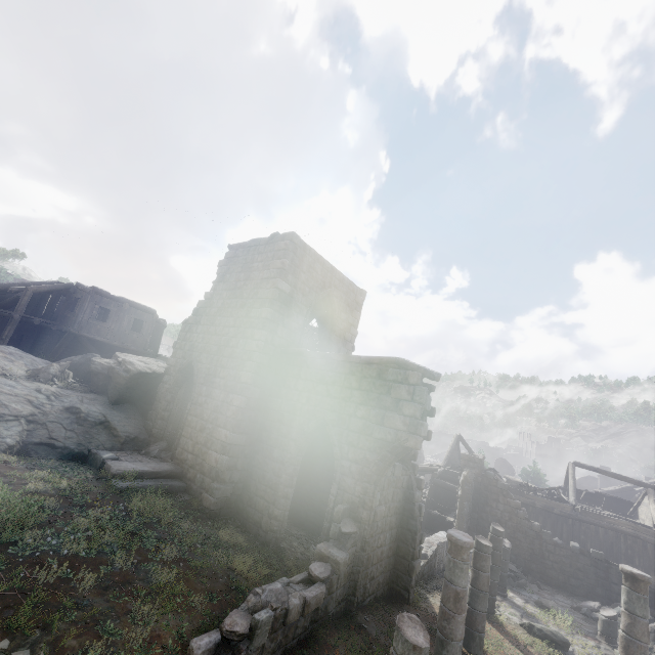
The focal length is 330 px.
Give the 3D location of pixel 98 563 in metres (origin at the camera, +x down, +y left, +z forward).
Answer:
(4.71, 4.57, 6.54)

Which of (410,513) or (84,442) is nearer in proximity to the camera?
(410,513)

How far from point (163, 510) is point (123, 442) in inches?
199

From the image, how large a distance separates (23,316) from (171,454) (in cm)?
1562

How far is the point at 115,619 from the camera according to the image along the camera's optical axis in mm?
5512

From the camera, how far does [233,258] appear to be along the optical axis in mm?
15078

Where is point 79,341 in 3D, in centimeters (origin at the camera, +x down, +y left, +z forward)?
(89, 1596, 2106)

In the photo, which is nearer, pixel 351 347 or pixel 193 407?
pixel 193 407

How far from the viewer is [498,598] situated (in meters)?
14.6

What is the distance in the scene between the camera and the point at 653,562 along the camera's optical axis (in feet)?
66.9

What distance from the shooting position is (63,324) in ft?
69.7

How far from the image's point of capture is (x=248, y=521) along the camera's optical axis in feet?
36.1

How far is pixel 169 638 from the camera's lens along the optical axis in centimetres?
559

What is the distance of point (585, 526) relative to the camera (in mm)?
22484

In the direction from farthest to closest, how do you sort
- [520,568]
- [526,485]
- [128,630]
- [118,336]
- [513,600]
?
1. [526,485]
2. [118,336]
3. [520,568]
4. [513,600]
5. [128,630]

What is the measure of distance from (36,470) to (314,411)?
782 centimetres

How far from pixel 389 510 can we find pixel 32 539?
8.81 m

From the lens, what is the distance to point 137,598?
6.11 meters

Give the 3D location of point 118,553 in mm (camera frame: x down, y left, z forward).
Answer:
(4821, 4471, 6996)

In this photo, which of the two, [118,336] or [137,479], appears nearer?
[137,479]

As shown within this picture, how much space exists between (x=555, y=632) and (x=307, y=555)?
960 centimetres

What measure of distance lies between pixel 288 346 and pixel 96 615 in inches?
353

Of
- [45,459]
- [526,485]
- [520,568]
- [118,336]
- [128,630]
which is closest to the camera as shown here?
[128,630]
